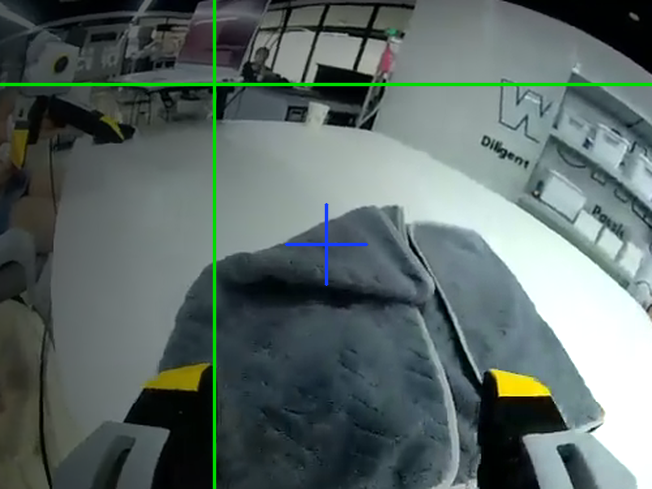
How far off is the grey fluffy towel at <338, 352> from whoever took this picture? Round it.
17cm
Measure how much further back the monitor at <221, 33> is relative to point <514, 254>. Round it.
9cm
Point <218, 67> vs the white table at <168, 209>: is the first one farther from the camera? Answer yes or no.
yes
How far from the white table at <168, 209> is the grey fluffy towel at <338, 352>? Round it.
25cm
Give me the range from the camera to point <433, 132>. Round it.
241cm
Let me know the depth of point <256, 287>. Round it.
18cm
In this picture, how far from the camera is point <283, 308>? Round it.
19cm
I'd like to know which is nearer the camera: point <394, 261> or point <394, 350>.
point <394, 350>
